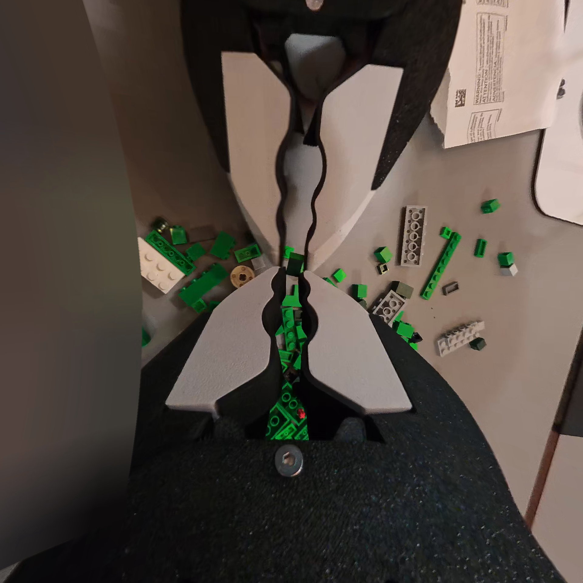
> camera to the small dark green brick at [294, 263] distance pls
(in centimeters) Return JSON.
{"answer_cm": 13.7}
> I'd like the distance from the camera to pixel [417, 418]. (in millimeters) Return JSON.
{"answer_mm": 61}
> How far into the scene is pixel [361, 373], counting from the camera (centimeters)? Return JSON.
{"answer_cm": 7.2}
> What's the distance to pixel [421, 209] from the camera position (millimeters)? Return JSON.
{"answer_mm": 198}
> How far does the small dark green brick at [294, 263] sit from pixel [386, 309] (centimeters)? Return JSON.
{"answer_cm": 10.0}
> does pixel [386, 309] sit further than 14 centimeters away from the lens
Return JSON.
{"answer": true}
